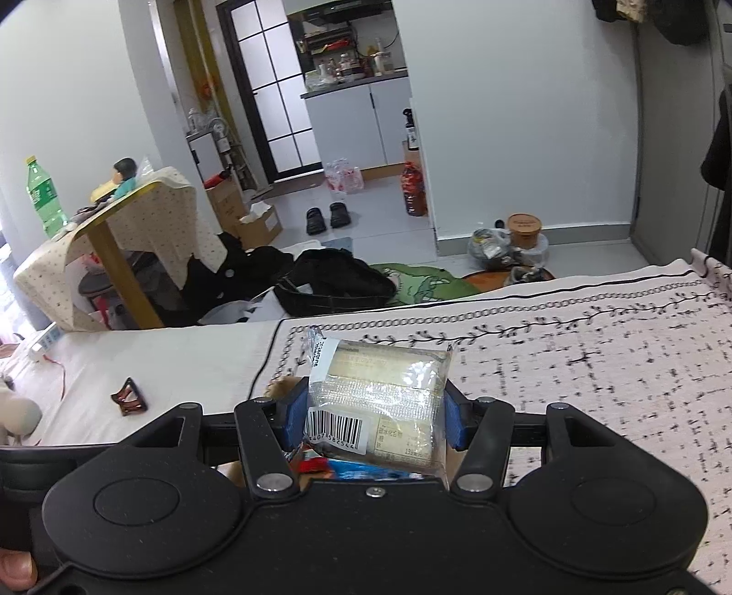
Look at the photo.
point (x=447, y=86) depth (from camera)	105.3 cm
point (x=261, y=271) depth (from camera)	141.2 cm
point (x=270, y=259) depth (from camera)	146.4 cm
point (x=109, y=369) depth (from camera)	52.0 cm
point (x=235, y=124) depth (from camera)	271.6 cm
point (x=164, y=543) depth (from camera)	3.4 cm
